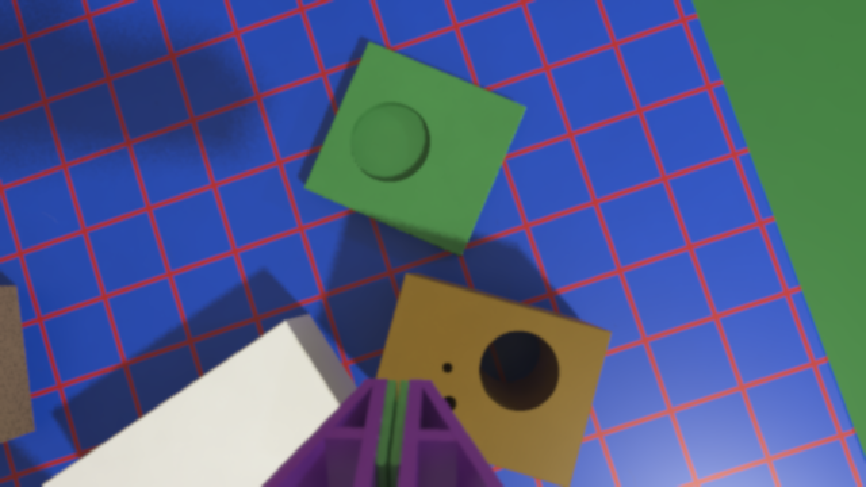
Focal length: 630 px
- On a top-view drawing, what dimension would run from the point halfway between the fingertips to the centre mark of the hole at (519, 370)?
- approximately 3.7 centimetres
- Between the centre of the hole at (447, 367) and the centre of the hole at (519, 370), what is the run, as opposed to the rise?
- approximately 2.9 centimetres
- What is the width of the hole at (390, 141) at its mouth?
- approximately 4.1 centimetres
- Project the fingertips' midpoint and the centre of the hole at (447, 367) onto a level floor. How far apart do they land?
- approximately 1.2 centimetres
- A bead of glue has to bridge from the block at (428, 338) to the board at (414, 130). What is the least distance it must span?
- approximately 1.4 centimetres
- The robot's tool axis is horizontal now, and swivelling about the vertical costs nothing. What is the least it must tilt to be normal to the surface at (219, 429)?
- approximately 90°
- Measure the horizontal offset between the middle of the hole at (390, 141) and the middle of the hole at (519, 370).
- approximately 12.2 centimetres
